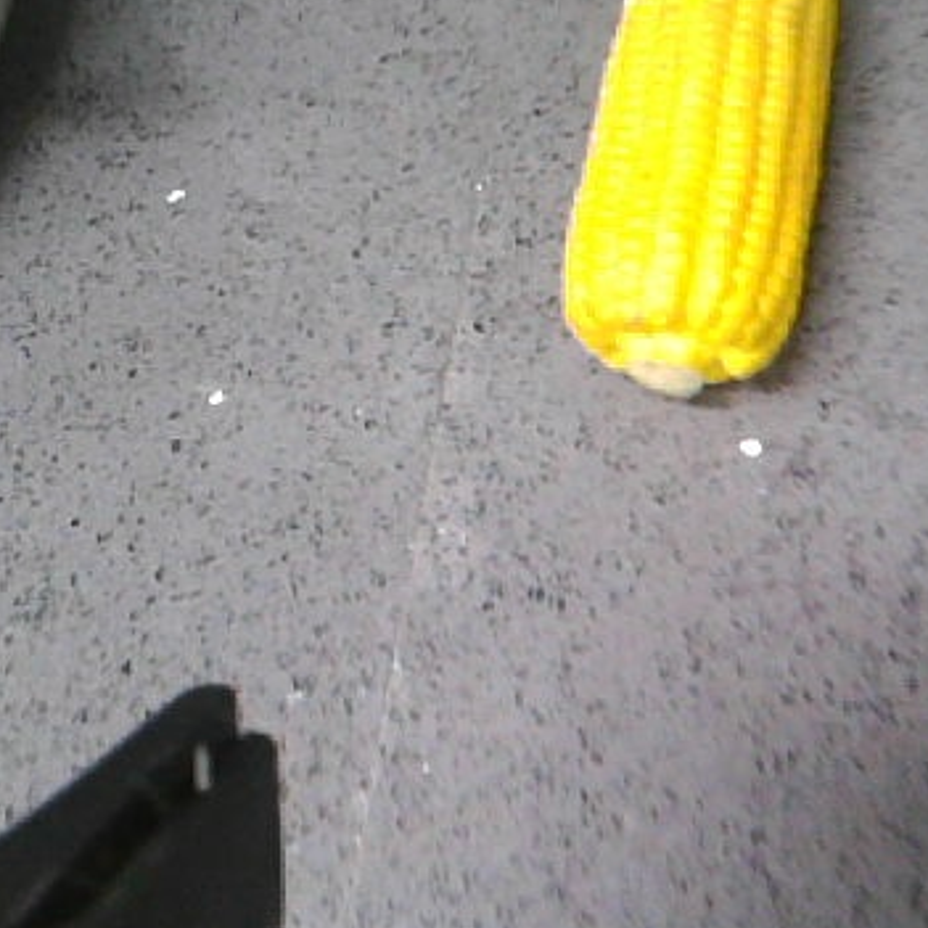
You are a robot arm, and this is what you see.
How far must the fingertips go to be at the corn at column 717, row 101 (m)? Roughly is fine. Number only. 0.19
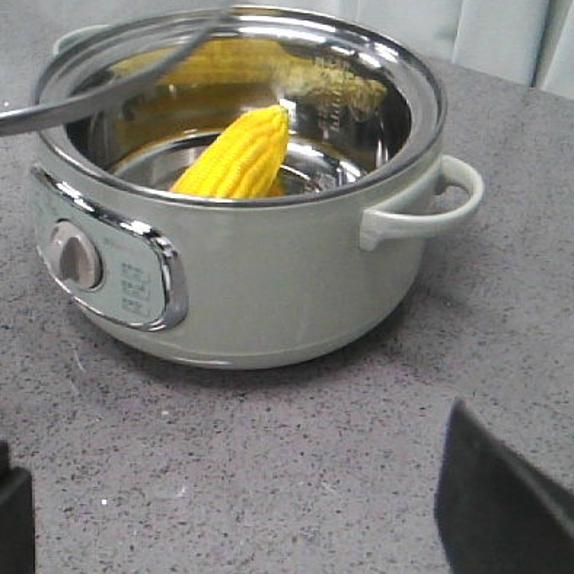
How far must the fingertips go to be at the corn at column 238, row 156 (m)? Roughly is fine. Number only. 0.34
